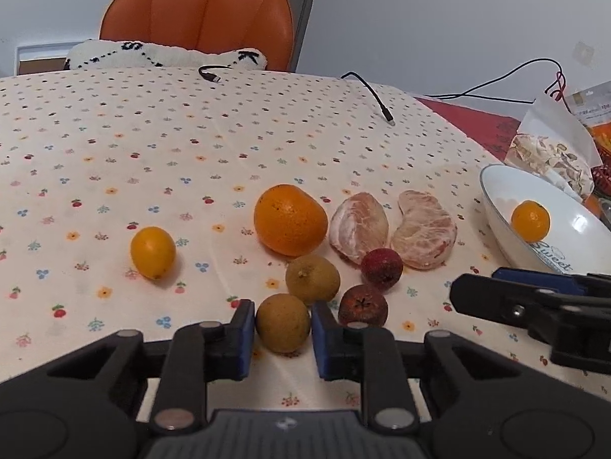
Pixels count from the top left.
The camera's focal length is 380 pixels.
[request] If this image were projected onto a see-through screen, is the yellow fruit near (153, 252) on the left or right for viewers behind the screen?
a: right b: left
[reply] a: right
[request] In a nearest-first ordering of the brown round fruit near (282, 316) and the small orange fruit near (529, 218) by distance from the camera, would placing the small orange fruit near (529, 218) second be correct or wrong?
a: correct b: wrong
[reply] a: correct
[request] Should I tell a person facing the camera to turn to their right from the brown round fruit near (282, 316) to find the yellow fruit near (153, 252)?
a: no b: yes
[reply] b: yes
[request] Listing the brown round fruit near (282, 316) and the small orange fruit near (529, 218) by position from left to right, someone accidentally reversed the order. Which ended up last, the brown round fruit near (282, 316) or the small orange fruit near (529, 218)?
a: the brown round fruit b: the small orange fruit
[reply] a: the brown round fruit
